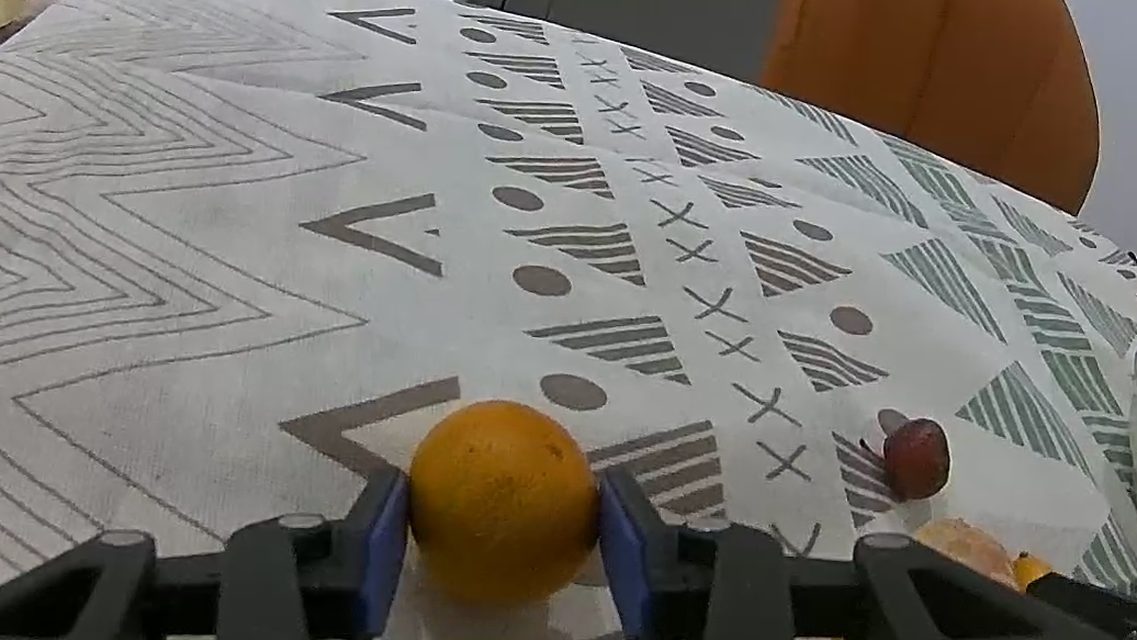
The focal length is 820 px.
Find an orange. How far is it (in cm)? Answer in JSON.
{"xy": [504, 498], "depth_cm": 13.7}
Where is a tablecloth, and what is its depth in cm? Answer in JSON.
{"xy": [79, 244], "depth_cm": 20.7}
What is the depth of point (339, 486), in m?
0.175
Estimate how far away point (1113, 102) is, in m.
0.999
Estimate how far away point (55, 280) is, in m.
0.193
